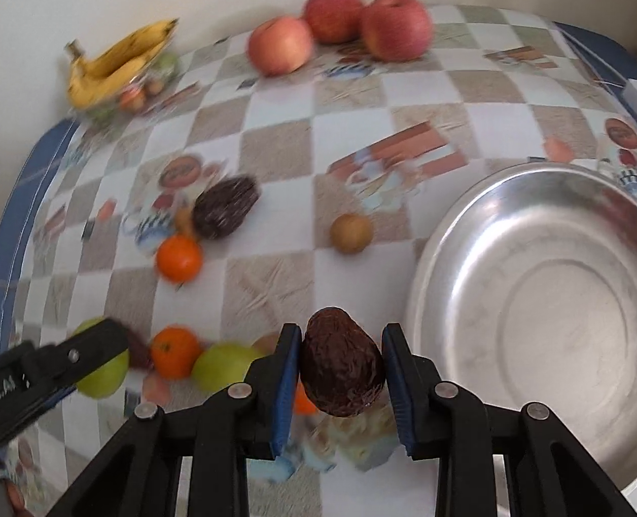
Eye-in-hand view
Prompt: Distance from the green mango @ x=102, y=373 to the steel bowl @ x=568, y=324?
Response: 27.0 cm

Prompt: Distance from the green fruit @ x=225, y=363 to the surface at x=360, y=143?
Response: 18.1 cm

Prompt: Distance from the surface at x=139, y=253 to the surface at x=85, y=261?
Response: 8.7 cm

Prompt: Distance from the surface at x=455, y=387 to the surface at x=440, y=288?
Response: 9.3 cm

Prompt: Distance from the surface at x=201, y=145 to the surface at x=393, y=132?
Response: 17.8 cm

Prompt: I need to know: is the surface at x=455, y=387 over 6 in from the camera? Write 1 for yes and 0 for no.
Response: 0

